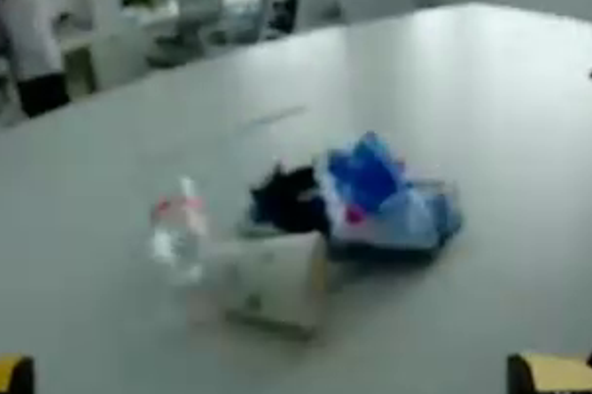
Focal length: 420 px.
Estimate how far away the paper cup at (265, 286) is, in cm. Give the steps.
Physical size ≈ 5.8 cm
Opposite edges: (265, 240), (265, 322)
Size in pixels = 322 - 240 = 82 px
Depth = focal length * physical size / size in pixels = 420 * 5.8 / 82 = 29.7 cm
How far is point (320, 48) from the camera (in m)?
1.108
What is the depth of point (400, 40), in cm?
110.1
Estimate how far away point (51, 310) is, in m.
0.345
